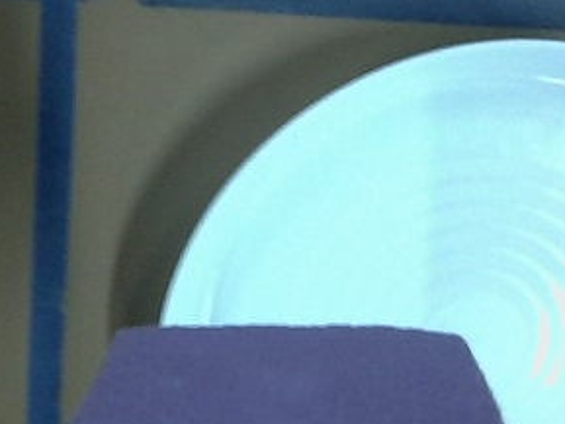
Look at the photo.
The camera is separated from pixel x=249, y=401 by 132 mm.
The camera is separated from pixel x=327, y=122 by 248 mm.
The camera is separated from the pale blue plate at x=495, y=286 by 274 mm.
The camera is separated from pixel x=345, y=258 by 265 mm.
